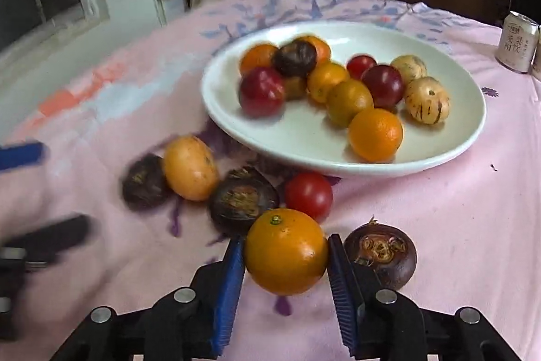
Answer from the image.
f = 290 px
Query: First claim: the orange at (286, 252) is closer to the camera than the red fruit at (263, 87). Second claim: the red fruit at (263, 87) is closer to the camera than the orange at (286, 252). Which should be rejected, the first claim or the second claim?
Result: the second claim
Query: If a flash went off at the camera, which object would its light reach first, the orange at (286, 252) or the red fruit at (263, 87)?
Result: the orange
